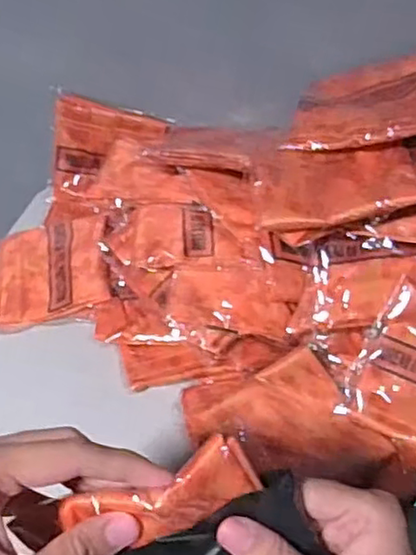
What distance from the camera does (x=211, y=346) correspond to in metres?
0.548

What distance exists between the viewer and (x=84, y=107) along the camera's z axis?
27.92 inches

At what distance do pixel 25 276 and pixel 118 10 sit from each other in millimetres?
704

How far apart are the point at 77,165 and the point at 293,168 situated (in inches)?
12.37

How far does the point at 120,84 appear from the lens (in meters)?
1.215

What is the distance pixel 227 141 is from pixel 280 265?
0.122 m

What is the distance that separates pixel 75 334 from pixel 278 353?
0.623 feet

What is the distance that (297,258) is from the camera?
0.560 metres

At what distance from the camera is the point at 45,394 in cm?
55.0

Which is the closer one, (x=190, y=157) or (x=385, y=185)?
(x=385, y=185)

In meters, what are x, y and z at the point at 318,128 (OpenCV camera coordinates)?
(0.089, -0.119, 0.527)

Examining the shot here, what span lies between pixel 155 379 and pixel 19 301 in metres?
0.163

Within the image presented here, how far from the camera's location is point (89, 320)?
0.596m

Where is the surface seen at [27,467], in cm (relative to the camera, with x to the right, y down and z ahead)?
(-7.3, 7.7, 24.8)

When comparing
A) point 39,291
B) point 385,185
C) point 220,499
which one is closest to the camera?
point 220,499

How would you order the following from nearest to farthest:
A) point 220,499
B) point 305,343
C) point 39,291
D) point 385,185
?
1. point 220,499
2. point 385,185
3. point 305,343
4. point 39,291

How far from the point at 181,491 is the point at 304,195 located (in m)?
0.291

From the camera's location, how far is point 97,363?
1.867 ft

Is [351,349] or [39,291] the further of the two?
[39,291]

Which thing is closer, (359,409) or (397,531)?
(397,531)

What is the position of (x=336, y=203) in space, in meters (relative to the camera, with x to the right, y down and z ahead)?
(0.100, -0.056, 0.503)

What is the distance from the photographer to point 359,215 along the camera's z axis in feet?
1.617

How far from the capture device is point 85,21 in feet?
3.838
